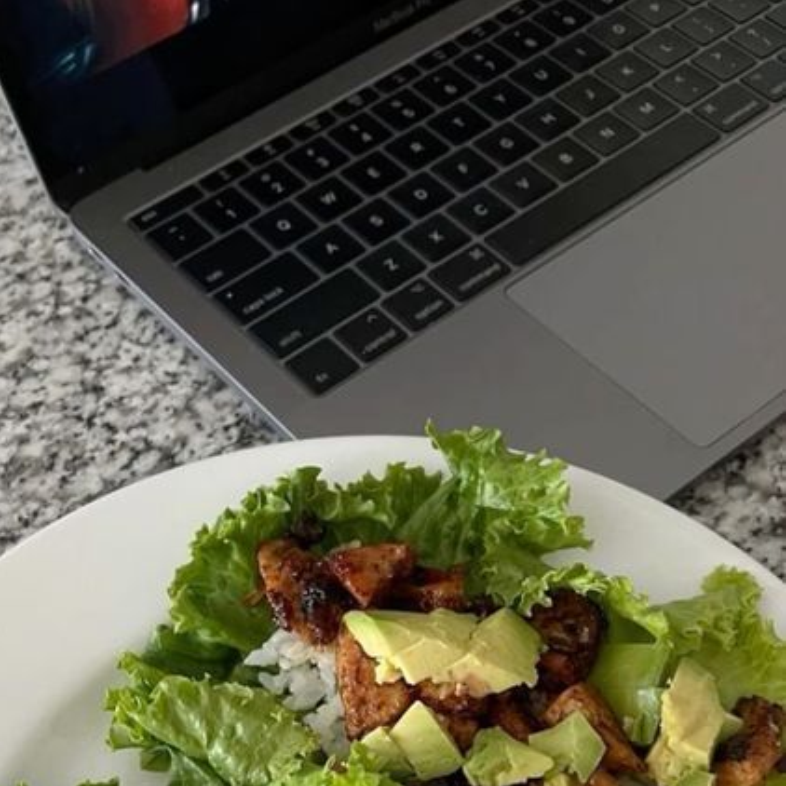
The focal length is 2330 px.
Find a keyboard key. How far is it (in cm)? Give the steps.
Pixel: (602, 189)
Opposite edges: (501, 252), (708, 125)
Size in pixels = sqrt((708 - 501)^2 + (252 - 125)^2) = 243 px
Physical size: about 8.3 cm
Depth = focal length * physical size / size in pixels = 2330 * 8.3 / 243 = 79.6 cm
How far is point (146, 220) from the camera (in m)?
0.78
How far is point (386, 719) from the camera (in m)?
0.62
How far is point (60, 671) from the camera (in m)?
0.65
